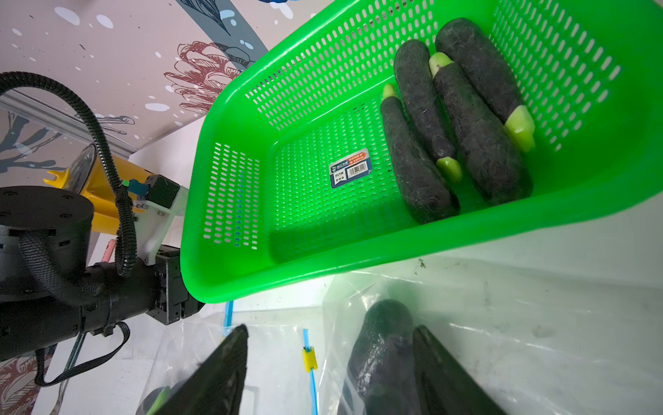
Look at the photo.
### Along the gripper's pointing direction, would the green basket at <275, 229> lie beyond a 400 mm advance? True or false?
false

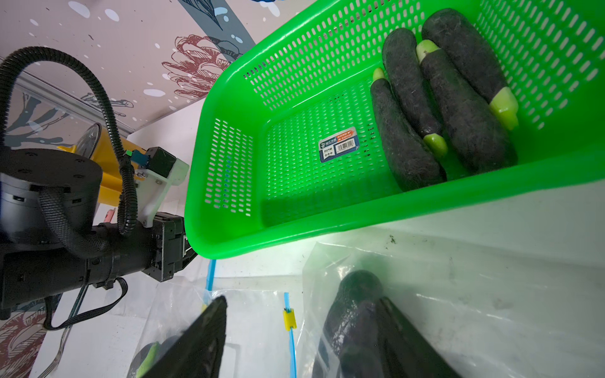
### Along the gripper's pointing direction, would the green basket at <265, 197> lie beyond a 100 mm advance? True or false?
true

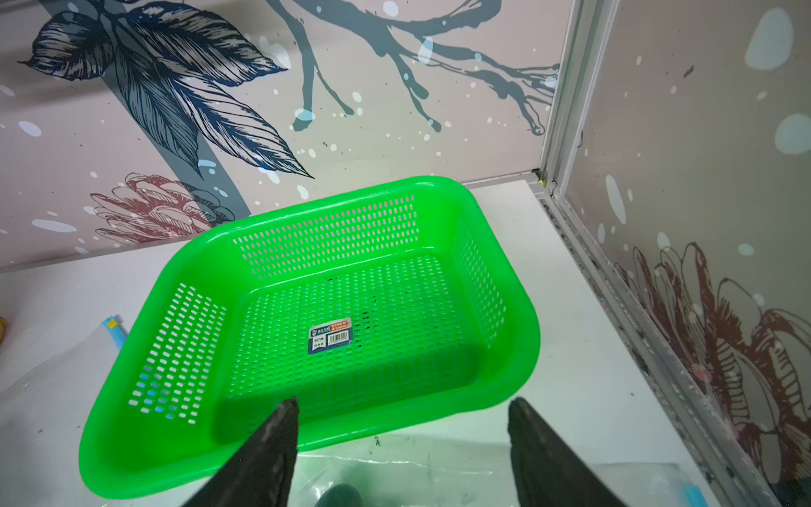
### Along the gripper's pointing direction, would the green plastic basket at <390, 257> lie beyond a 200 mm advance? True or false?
true

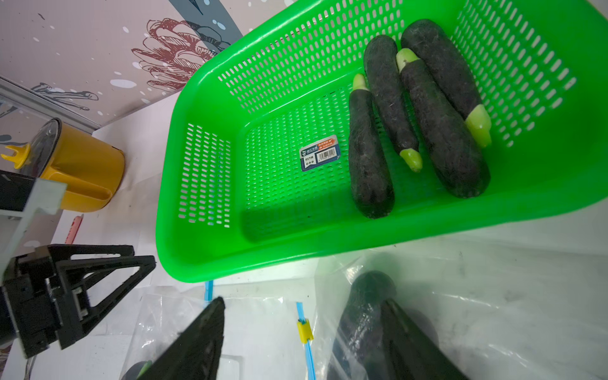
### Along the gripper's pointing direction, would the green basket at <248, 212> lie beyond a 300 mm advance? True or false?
false

